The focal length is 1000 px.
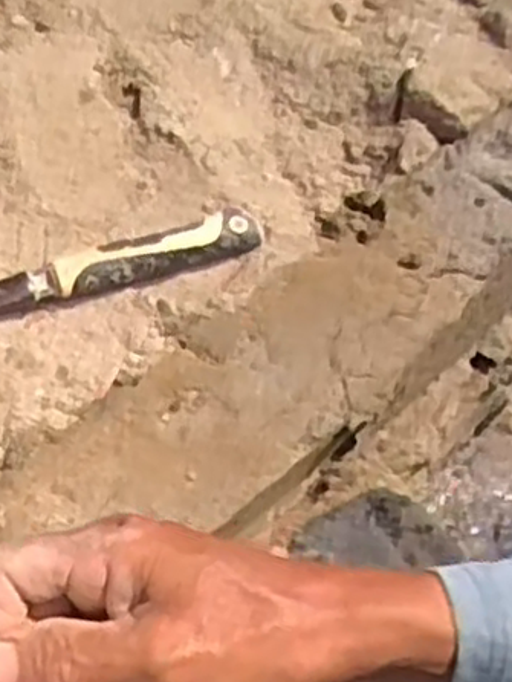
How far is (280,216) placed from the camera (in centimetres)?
73.5

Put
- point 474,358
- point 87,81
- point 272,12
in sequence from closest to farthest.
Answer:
point 87,81
point 272,12
point 474,358

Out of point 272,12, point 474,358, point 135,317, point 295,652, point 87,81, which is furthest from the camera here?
point 474,358

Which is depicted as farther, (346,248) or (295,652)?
(346,248)

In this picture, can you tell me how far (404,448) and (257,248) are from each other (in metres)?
0.260

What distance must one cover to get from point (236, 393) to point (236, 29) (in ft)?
1.108

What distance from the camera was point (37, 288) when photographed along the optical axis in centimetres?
65.2

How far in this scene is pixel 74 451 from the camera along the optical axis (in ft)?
1.979

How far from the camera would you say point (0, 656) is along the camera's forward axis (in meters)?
0.335

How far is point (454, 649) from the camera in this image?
0.357m

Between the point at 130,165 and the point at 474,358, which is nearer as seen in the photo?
the point at 130,165

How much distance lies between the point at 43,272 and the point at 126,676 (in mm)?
373

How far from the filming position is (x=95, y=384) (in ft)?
2.089

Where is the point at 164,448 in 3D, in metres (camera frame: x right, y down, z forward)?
(-0.057, 0.066, 0.616)

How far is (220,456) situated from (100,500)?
0.259 feet

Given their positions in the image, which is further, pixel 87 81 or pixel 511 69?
pixel 511 69

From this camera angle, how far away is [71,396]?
2.070 ft

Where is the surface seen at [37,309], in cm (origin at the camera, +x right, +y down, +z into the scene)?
(-14.6, -2.1, 65.6)

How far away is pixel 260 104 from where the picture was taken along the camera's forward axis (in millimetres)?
801

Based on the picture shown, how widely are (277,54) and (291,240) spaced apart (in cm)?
18.3

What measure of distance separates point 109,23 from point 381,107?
0.229 m

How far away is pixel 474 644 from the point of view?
14.14 inches

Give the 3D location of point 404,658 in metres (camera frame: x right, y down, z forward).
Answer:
(0.050, 0.109, 0.357)
